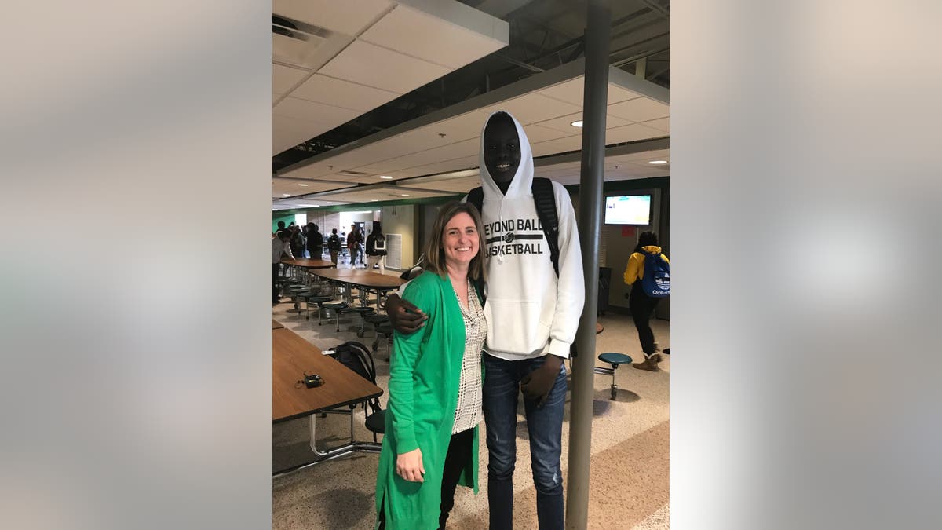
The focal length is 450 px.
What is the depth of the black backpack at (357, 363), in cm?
303.4
